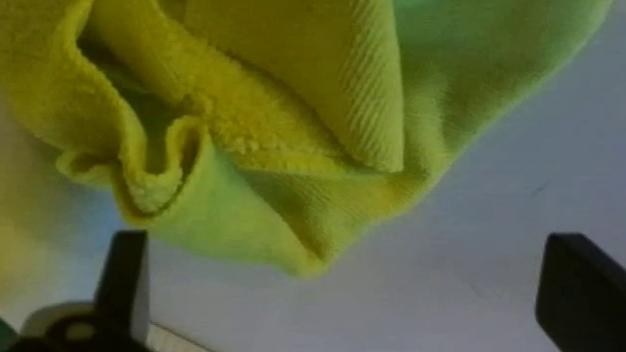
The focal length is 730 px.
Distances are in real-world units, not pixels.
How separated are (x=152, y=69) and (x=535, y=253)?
0.591ft

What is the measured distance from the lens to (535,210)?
0.29 meters

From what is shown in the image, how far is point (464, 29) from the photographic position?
22.3cm

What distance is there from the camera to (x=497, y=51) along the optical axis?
226mm

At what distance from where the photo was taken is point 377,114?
0.21m

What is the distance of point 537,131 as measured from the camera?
0.892 feet

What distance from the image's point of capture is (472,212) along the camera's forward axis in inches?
11.89

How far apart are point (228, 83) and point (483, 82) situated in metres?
0.08

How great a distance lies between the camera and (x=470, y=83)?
23.5cm

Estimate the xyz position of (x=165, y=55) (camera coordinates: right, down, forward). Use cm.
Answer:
(-4.2, -3.4, 20.5)

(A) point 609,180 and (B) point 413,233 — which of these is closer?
(A) point 609,180

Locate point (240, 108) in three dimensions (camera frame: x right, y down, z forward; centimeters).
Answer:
(-2.1, -2.0, 21.3)

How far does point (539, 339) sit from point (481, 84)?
0.511 feet

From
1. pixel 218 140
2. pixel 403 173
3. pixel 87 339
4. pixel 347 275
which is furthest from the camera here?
pixel 347 275

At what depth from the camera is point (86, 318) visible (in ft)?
0.37

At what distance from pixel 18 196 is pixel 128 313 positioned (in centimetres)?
15.9

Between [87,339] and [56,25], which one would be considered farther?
[56,25]

